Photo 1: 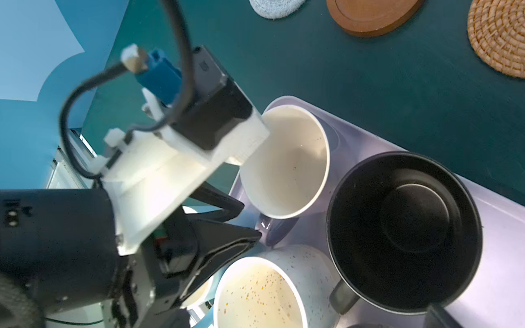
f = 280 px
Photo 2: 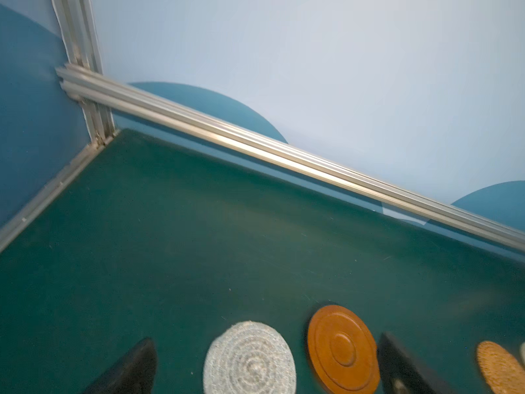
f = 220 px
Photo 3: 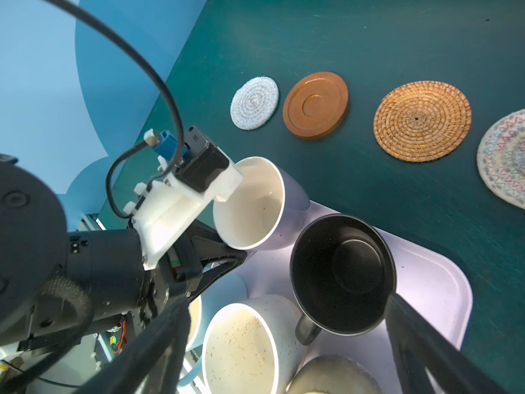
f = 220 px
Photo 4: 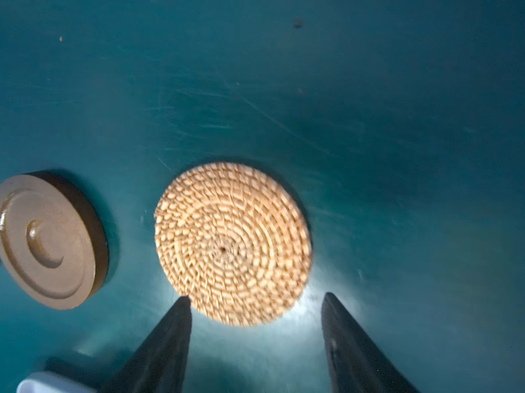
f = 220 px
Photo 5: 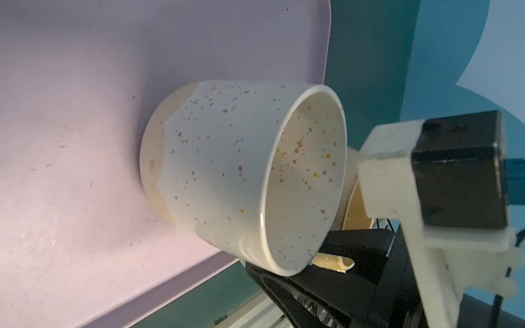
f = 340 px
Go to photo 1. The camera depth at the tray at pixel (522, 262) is 7.4 inches.
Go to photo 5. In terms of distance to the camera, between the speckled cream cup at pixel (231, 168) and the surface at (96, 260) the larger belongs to the surface at (96, 260).
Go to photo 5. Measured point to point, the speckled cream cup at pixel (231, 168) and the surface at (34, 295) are 4.5 inches apart.
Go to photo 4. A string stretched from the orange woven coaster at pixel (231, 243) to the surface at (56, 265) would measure 6.3 inches.
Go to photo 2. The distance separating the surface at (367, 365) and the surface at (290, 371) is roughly 4.5 inches.
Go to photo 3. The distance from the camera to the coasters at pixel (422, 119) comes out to 10.2 inches.
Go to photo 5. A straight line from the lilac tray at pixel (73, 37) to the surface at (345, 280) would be 7.0 inches long.
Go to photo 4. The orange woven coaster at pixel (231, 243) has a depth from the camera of 5.8 inches.
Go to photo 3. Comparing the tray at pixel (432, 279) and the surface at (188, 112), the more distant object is the surface at (188, 112).
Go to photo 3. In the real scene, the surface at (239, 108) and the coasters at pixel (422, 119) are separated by 12.3 inches, point to point.
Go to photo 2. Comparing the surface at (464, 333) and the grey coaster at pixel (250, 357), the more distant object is the surface at (464, 333).
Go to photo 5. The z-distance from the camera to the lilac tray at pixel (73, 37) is 5.9 inches.
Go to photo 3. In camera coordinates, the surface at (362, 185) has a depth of 11.3 inches.
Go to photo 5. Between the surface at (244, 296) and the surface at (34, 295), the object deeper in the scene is the surface at (244, 296).
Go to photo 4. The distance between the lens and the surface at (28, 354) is 9.3 inches.
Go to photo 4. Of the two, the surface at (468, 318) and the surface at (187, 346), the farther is the surface at (468, 318).
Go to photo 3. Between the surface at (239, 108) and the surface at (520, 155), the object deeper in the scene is the surface at (239, 108).
